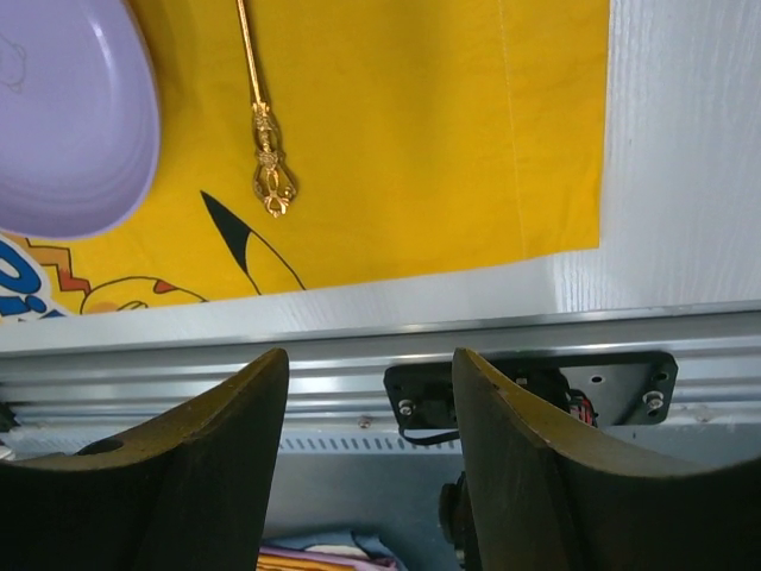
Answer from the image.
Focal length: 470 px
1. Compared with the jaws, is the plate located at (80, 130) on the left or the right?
Hmm, left.
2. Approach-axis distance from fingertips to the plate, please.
About 5.8 inches, forward only.
